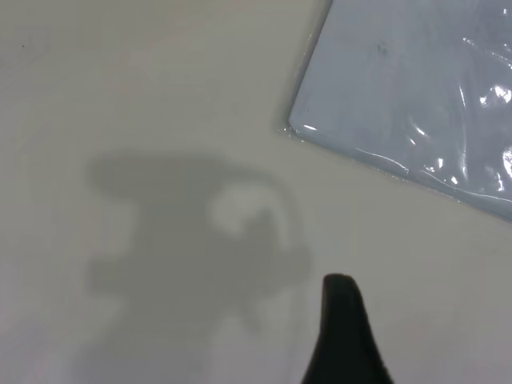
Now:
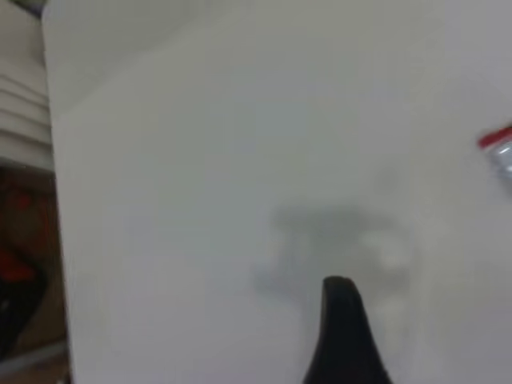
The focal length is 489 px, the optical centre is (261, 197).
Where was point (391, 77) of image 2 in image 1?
[199, 63]
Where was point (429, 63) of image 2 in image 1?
[249, 35]
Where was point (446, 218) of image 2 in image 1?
[324, 256]
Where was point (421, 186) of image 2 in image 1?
[280, 219]
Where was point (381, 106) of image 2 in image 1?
[195, 111]
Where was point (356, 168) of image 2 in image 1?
[181, 215]
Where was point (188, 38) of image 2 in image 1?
out of view
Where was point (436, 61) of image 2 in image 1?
[258, 30]
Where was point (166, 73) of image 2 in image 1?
out of view
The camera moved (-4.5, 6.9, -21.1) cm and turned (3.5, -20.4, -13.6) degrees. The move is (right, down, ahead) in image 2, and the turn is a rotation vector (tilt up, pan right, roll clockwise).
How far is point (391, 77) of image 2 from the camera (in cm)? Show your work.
Same point in image 1: (199, 63)
Lens distortion: small
With the camera's turn undone = (199, 63) rotated by (-3.5, 20.4, 13.6) degrees = (404, 101)
Shift in y = 101 - 77 = 24 px
Pixels from centre = 101 - 197 = -96 px
Depth = (focal length * move down - pixels from centre * move ahead) / shift = (489 * 6.9 - (-96) * (-21.1)) / 24 = (3374.1 - 2025.6) / 24 = 1348.5 / 24 = 56.2 cm
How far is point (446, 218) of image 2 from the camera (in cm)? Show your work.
Same point in image 1: (324, 256)
Lens distortion: small
With the camera's turn undone = (324, 256) rotated by (-3.5, 20.4, 13.6) degrees = (496, 333)
Shift in y = 333 - 218 = 115 px
Pixels from centre = 333 - 197 = 136 px
Depth = (focal length * move down - pixels from centre * move ahead) / shift = (489 * 6.9 - 136 * (-21.1)) / 115 = (3374.1 - (-2869.6)) / 115 = 6243.7 / 115 = 54.3 cm
